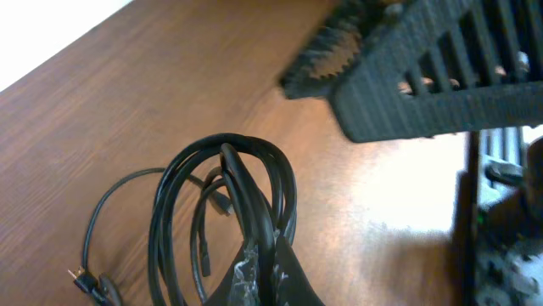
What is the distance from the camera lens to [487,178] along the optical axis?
1.152ft

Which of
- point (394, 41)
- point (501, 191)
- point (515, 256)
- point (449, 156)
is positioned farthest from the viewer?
point (449, 156)

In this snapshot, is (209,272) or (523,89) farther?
(209,272)

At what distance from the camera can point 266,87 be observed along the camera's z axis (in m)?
0.480

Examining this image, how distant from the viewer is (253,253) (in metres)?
0.078

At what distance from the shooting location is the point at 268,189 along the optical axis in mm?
364

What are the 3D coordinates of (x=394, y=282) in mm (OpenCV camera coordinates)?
(137, 145, 307)

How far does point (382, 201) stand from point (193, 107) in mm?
320

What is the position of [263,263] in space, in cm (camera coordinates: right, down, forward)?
(-0.3, 3.2, 8.1)

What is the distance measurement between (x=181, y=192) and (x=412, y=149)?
33.8cm

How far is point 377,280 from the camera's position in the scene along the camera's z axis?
30.8 cm

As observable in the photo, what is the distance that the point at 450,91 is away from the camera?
6.4cm

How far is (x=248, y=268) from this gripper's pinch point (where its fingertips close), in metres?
0.026

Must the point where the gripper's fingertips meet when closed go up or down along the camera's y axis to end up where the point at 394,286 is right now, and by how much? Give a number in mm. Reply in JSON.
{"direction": "down", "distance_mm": 115}

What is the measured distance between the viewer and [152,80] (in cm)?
48.9

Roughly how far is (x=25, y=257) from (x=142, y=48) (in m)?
0.396

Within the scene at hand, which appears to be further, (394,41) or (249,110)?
(249,110)

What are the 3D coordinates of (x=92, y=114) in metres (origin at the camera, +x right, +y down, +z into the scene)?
(-0.293, -0.064, 0.444)

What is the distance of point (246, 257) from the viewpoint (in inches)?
2.98

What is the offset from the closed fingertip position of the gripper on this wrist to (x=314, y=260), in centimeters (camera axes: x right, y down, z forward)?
(5.0, 9.1, 22.5)

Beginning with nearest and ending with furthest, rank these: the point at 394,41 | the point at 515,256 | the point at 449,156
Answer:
1. the point at 394,41
2. the point at 515,256
3. the point at 449,156

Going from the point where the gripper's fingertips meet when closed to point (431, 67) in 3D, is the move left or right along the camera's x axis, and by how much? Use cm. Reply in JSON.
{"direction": "right", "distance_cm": 3.8}

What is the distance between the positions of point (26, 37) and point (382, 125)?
641 millimetres

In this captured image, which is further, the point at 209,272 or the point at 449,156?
the point at 449,156

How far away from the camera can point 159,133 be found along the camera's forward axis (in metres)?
0.422

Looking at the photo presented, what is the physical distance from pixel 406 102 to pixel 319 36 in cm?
11.0

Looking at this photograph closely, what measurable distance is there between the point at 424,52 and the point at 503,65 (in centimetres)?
2.0
